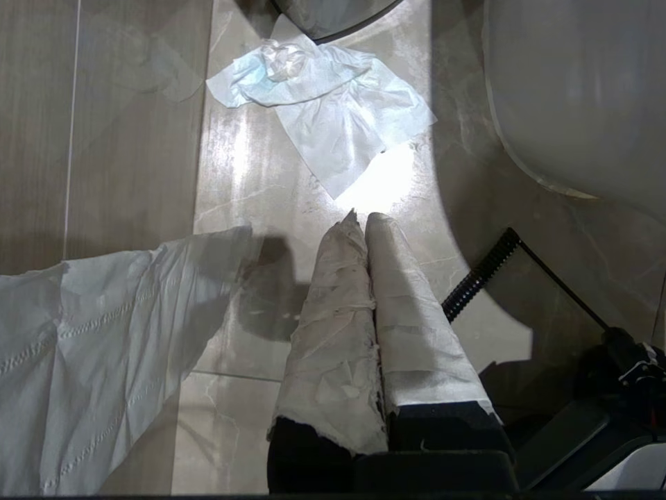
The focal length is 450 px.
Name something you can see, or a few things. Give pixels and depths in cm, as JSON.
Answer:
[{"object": "crumpled tissue", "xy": [325, 105], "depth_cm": 57.3}, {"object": "floor tiles", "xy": [139, 173], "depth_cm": 43.8}]

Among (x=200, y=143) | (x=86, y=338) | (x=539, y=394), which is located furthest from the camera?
(x=539, y=394)

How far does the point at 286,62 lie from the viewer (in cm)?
55.6

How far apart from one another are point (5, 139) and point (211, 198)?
328mm

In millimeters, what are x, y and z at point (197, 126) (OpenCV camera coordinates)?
(-173, -156, 567)

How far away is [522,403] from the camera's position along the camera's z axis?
2.131 feet

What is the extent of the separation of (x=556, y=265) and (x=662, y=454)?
1.002 feet

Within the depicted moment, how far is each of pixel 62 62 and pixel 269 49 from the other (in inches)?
11.81

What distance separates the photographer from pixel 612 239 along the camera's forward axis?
624mm

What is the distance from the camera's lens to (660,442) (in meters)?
0.36

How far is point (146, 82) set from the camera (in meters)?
0.42

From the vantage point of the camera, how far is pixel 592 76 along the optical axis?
1.301 ft

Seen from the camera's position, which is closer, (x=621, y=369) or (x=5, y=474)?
(x=5, y=474)

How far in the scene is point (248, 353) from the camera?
0.61m

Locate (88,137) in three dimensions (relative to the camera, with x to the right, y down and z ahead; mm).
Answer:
(-192, -88, 345)

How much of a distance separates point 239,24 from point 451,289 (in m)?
0.45

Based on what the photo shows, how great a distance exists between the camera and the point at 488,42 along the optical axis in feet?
1.91

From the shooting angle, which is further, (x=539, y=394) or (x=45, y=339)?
(x=539, y=394)
